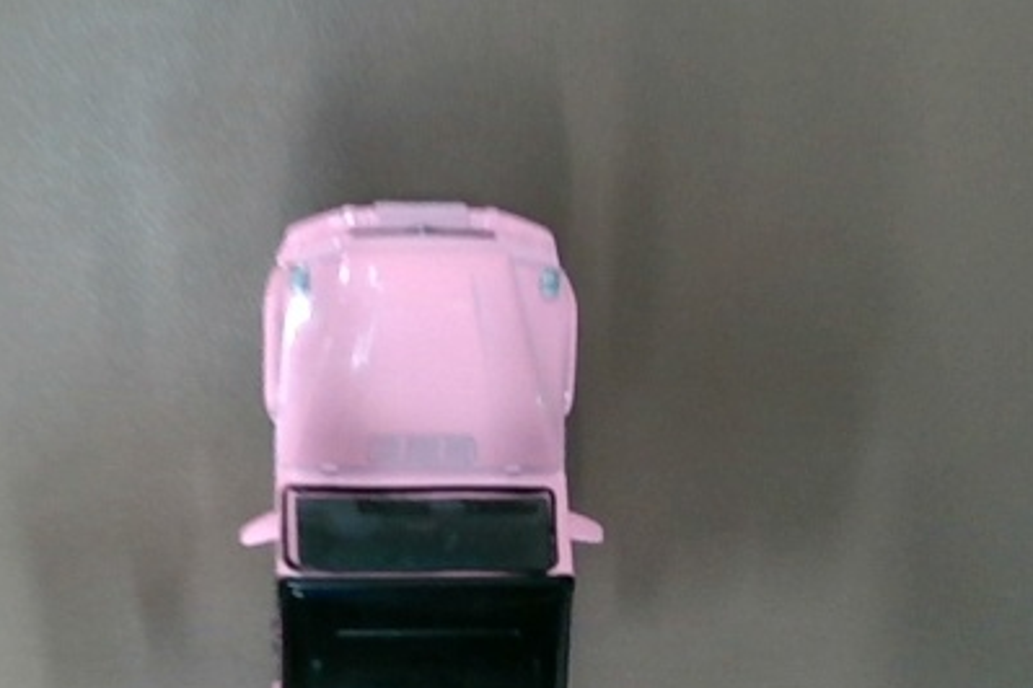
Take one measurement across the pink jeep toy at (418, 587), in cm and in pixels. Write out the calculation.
True span ≈ 4.1 cm
Opposite edges: (280, 587), (568, 587)
Span in the image = 568 - 280 = 288 px
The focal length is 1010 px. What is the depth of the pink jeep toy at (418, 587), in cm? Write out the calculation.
Distance from the camera = focal length · true span / span in the image = 1010 · 4.1 / 288 = 14.4 cm
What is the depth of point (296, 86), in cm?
17.6
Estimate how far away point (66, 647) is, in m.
0.20
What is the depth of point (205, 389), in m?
0.19
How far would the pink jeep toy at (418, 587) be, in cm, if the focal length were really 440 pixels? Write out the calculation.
Distance from the camera = focal length · true span / span in the image = 440 · 4.1 / 288 = 6.3 cm
